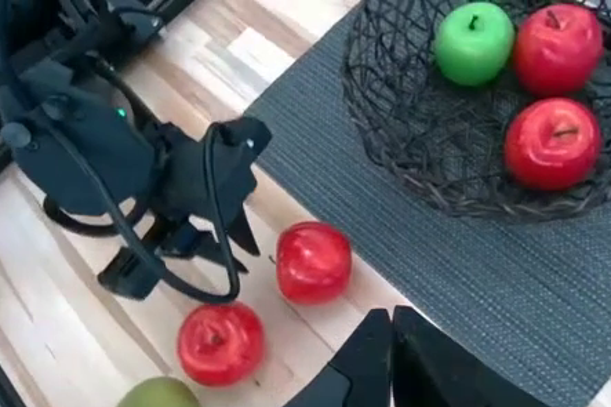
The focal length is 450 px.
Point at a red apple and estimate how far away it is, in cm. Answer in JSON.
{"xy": [557, 47], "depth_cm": 42.5}
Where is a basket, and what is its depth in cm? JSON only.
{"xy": [432, 123], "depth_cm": 50.5}
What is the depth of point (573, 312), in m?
0.42
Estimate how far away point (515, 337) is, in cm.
42.4
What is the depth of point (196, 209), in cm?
33.3
